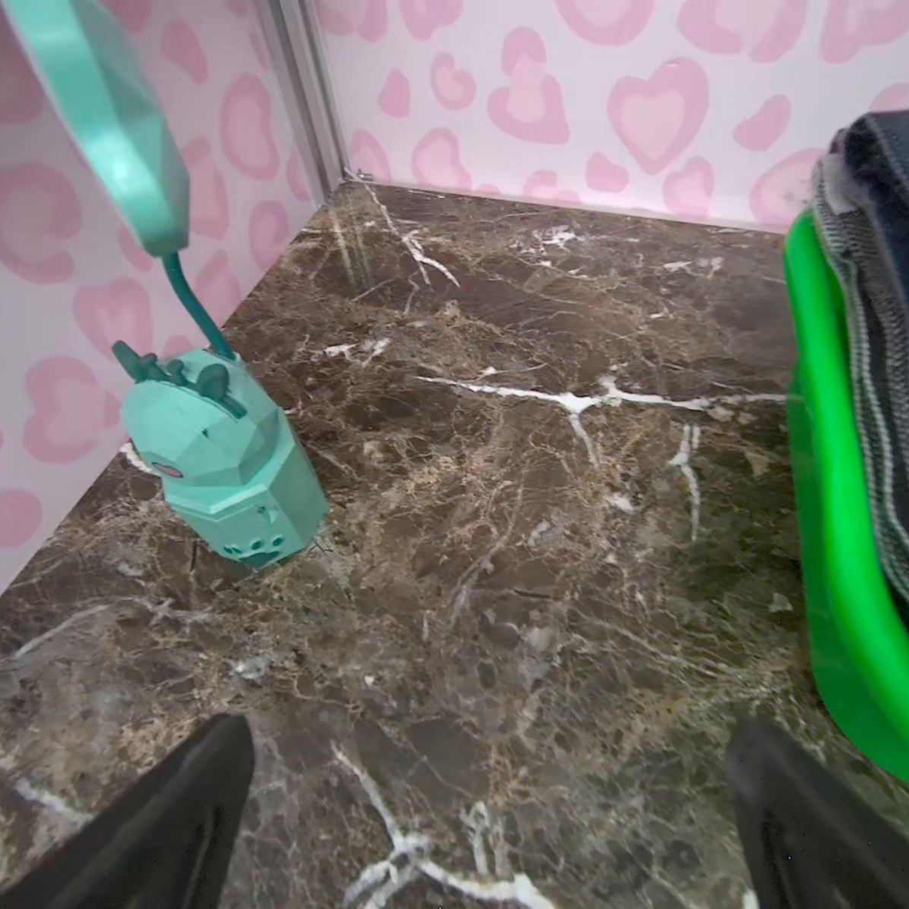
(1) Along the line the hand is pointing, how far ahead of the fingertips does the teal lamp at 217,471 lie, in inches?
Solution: 4.6 in.
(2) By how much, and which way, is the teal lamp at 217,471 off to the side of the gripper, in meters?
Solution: 0.109 m left.
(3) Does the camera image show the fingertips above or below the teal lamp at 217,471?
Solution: Below.
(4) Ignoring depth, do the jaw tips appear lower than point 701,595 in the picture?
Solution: Yes.
